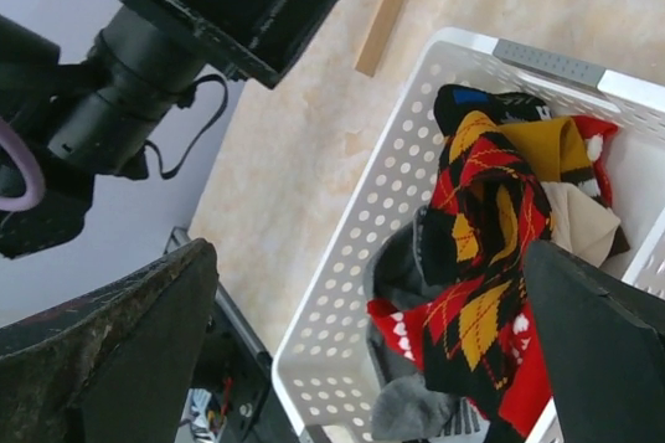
- Euclidean distance to the grey sock near [415, 410] from fingertips: 242 mm
- approach-axis distance from the fingertips to the white basket near [334, 379]: 71 mm
- the white basket near [334, 379] left-right offset from the gripper axis: Left 38 mm
